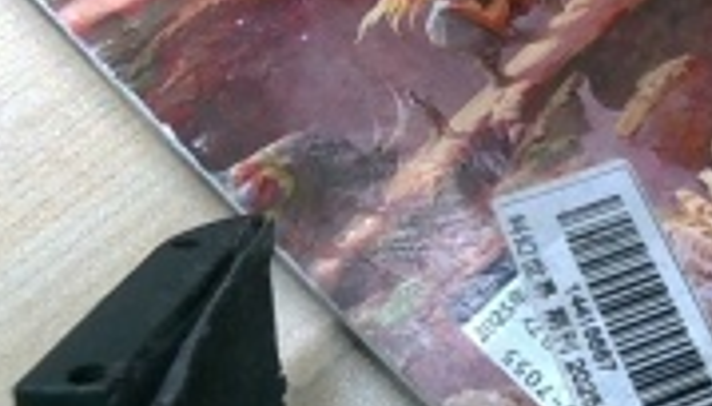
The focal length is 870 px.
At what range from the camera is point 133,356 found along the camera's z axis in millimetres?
69

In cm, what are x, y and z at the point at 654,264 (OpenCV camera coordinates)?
(3.9, 0.8, 10.7)

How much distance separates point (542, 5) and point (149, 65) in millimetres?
59

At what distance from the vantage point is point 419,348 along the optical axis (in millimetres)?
108

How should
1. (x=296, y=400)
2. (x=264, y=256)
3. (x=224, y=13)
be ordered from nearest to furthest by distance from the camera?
(x=264, y=256)
(x=296, y=400)
(x=224, y=13)

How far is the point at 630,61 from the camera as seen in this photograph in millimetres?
122

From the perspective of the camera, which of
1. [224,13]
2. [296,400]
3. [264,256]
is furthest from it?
[224,13]

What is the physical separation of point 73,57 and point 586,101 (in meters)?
0.081

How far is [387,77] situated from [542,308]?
4.1 cm

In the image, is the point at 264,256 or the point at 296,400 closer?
the point at 264,256

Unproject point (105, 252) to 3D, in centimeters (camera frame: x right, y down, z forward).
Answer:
(-3.4, 0.7, 12.7)

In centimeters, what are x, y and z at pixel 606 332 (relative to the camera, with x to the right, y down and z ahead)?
(3.1, 1.6, 10.4)

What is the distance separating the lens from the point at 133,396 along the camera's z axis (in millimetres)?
68

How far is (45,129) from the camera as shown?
0.455 ft

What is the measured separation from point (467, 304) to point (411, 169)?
2.1 centimetres

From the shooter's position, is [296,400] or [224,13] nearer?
[296,400]

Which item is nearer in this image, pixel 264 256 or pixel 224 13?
pixel 264 256

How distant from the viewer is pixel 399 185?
11.8 centimetres

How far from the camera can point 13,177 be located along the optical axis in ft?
0.443

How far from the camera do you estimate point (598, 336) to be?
0.104m

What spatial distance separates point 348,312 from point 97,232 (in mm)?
40

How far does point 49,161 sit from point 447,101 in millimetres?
59

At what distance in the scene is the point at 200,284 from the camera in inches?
3.18
